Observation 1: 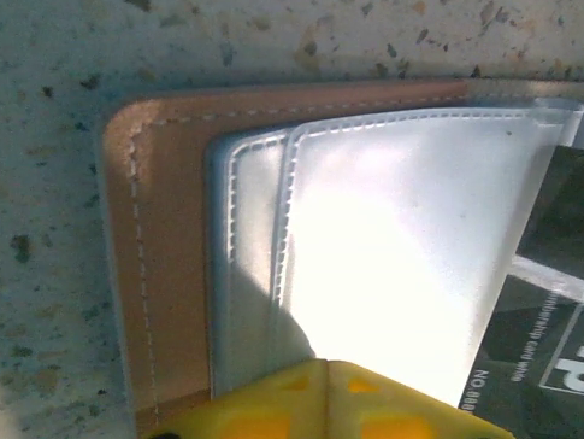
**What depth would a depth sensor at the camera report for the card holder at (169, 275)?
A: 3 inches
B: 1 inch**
A

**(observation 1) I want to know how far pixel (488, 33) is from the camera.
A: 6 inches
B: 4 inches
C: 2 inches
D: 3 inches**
D

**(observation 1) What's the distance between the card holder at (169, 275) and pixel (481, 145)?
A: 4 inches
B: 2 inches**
B

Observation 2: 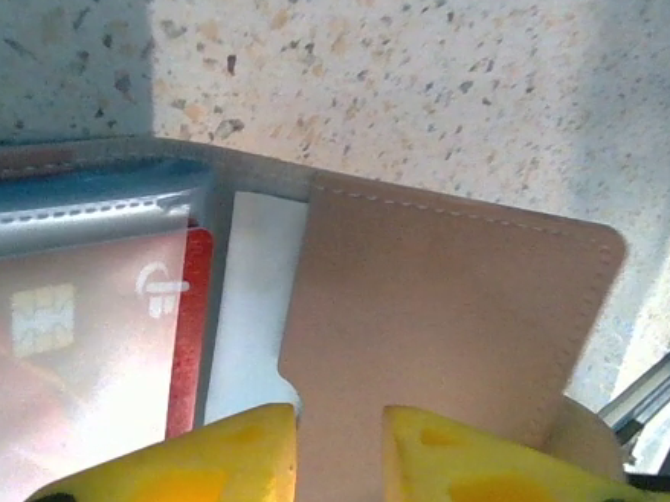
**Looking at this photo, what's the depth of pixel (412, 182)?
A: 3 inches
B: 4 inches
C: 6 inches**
C

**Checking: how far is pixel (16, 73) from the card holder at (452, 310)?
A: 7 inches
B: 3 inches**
B

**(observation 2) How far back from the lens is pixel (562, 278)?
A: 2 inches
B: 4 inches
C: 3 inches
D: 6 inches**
B

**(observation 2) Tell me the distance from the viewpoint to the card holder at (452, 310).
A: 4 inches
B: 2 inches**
A

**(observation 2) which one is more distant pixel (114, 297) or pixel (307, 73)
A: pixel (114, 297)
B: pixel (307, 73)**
B

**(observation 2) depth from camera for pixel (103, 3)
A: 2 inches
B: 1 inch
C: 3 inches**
C

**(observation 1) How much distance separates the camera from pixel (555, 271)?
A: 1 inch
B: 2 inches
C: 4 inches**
C

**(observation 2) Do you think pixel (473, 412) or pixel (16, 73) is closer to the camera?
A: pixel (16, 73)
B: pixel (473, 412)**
A

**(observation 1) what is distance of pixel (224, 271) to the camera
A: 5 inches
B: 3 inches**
B

